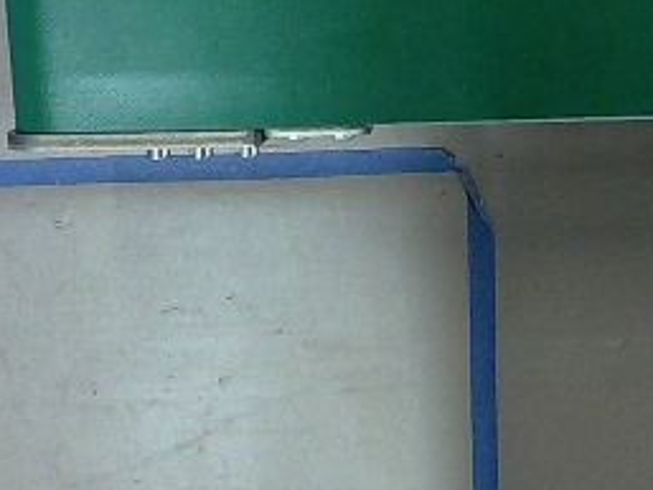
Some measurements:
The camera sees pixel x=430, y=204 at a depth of 0.44 m.
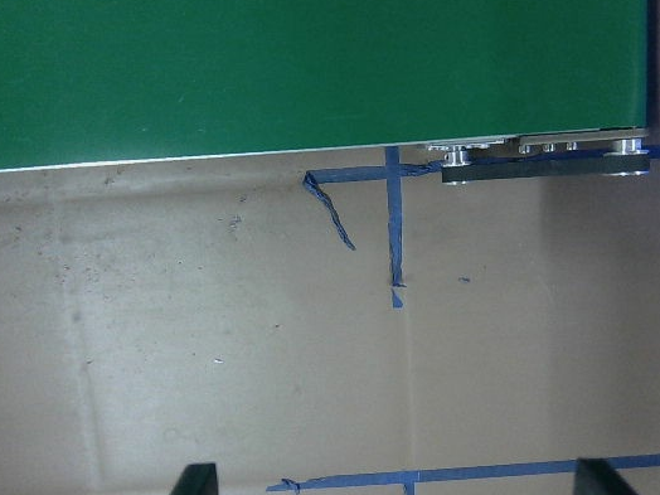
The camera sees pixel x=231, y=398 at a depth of 0.45 m.
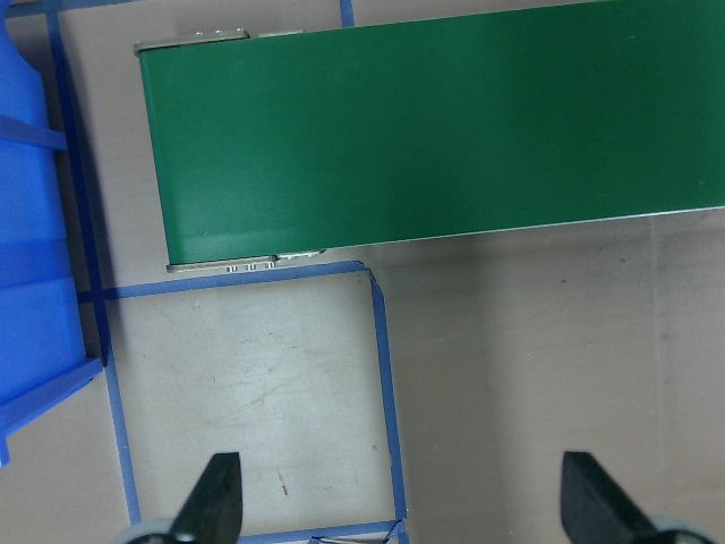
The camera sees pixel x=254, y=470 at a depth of 0.47 m.
